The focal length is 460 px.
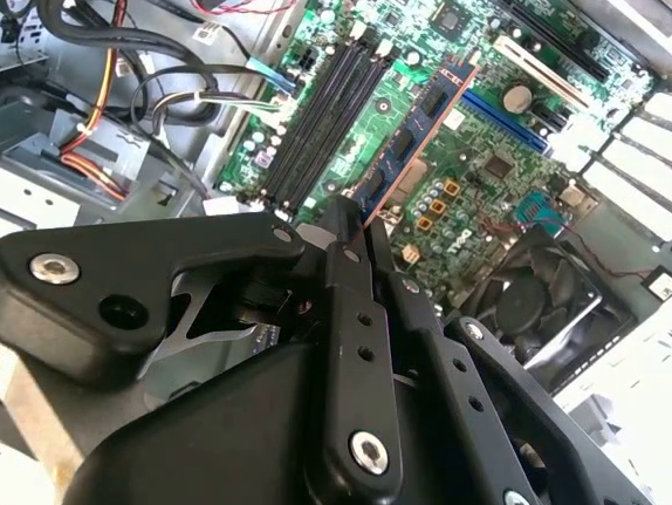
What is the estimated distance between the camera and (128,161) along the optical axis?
315 mm

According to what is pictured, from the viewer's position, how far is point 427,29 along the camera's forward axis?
0.32 metres

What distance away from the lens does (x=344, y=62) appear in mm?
319

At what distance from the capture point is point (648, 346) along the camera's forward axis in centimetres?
25.6

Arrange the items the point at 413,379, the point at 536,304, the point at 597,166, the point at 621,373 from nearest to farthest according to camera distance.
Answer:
the point at 413,379 → the point at 621,373 → the point at 536,304 → the point at 597,166

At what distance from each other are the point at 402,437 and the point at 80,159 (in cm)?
34.0

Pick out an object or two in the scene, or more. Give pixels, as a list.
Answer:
- ram [411,137]

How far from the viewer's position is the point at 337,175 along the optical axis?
369 mm

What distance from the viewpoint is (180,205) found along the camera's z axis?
1.050 ft

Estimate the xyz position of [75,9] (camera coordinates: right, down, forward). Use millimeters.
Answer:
(-159, -148, 276)

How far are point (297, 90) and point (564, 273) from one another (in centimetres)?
21.4

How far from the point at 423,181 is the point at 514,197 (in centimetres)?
7.8

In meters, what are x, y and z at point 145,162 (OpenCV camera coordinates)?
(-0.145, -0.069, 0.349)

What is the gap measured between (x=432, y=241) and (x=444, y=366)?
1.050 feet

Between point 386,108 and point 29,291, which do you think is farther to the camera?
point 386,108

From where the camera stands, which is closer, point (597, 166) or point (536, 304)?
point (536, 304)

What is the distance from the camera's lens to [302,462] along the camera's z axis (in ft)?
0.21

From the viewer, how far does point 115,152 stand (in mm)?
312
